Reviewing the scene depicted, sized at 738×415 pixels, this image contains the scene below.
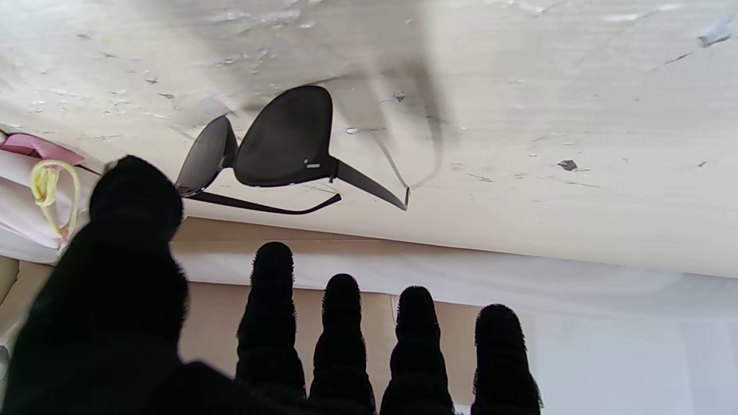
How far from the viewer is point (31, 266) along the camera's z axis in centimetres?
72.8

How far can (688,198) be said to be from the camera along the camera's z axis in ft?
0.636

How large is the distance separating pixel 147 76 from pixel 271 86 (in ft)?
0.246

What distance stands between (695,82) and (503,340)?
0.118 m

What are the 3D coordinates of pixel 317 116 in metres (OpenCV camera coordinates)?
(-0.016, -0.044, 0.142)

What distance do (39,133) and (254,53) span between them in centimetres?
31.9

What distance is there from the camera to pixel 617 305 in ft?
1.254

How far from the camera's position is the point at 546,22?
0.338 feet

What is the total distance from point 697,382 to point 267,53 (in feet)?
1.760

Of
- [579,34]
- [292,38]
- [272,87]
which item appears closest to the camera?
[579,34]

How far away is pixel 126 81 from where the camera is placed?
0.186 m

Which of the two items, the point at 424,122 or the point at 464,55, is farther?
the point at 424,122

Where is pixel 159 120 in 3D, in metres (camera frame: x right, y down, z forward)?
(-0.141, -0.068, 0.229)

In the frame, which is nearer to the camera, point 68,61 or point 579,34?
point 579,34

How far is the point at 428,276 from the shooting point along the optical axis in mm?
429

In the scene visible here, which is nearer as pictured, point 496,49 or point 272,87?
point 496,49

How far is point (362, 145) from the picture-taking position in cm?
20.9

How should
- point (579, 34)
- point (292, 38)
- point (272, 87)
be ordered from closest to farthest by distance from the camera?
point (579, 34) → point (292, 38) → point (272, 87)

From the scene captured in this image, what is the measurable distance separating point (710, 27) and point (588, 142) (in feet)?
0.231

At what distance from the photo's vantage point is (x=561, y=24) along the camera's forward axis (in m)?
0.103

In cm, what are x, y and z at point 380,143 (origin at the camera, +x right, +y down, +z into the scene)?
(1.7, -4.5, 20.1)

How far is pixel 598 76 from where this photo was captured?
0.392ft

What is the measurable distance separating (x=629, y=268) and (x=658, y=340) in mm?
86
